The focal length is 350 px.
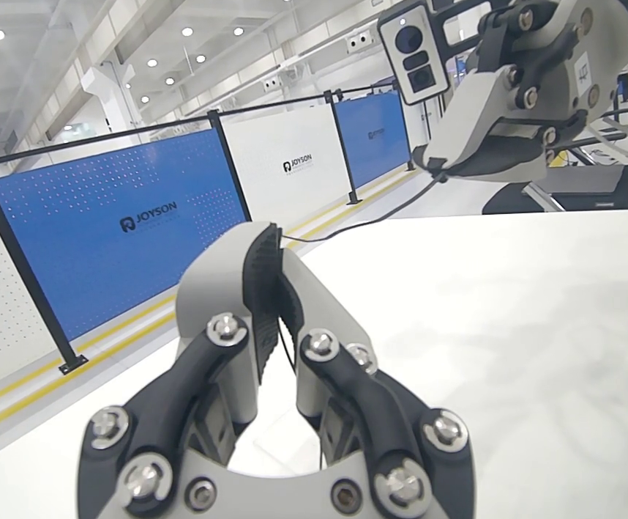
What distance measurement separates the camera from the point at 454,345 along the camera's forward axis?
34.9 cm

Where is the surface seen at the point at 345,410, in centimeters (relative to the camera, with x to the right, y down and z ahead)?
(0.7, 3.3, 7.9)

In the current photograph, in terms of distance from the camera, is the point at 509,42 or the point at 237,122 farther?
the point at 237,122

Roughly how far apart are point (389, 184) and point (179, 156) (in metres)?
2.541

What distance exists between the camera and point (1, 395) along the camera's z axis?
1579mm

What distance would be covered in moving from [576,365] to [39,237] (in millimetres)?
2097

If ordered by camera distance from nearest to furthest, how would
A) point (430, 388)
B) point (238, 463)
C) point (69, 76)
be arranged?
point (238, 463) → point (430, 388) → point (69, 76)

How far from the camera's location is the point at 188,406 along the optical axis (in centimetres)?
7.4

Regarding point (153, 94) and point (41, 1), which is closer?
point (41, 1)

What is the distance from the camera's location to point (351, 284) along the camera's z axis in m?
0.525

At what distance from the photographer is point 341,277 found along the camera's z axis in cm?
55.8

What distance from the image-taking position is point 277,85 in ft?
19.686

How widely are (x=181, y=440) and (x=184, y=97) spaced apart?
7019 millimetres

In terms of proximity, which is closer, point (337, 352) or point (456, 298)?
point (337, 352)

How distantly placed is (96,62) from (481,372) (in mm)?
6658

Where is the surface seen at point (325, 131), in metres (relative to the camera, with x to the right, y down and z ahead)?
(0.111, -1.219, 3.344)

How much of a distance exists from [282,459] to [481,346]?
0.204 metres

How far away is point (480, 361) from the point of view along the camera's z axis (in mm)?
321

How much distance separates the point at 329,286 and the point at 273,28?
654.8cm

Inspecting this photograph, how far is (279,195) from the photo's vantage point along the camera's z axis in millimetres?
2997

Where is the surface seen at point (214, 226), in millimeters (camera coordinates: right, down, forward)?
(-703, -239, 2447)

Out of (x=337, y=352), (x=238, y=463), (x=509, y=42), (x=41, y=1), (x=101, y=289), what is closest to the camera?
(x=337, y=352)

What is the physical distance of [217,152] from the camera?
7.834 ft
